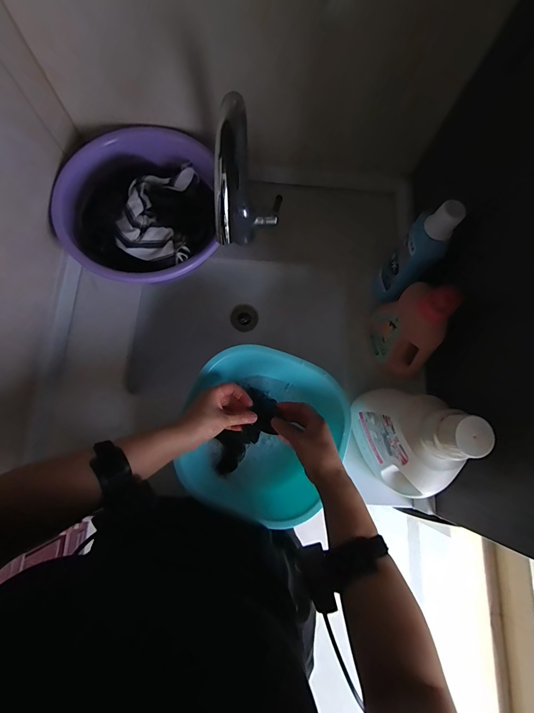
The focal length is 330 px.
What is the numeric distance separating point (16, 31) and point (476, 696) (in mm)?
2333

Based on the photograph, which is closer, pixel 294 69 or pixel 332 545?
pixel 332 545

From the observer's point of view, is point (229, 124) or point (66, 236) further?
point (66, 236)

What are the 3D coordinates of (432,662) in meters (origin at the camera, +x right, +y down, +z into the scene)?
(0.156, 0.288, 0.307)

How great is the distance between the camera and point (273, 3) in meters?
0.59

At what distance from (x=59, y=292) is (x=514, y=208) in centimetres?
75.2

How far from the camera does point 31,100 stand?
0.56 m

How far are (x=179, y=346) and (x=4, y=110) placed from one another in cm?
49.8

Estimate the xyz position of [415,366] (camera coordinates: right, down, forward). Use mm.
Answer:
(260, 18, 570)

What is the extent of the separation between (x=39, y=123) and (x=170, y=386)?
1.833 ft

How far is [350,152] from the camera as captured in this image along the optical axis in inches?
29.98

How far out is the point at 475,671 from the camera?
1.28 m

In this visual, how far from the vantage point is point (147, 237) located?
60.0 cm

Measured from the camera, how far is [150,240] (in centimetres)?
60.2

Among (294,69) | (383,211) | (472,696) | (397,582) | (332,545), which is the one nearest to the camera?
(397,582)

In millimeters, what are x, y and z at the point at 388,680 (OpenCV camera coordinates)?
(116, 308, 311)

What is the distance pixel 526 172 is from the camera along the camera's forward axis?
0.41m

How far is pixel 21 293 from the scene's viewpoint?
550 mm

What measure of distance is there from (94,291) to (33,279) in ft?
0.41

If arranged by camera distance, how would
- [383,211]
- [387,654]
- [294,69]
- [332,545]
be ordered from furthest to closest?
[383,211] → [294,69] → [332,545] → [387,654]

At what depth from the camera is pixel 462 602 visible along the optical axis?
4.392 ft

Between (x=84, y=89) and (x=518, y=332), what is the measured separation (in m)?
0.84

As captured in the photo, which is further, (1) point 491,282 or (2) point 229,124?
(1) point 491,282
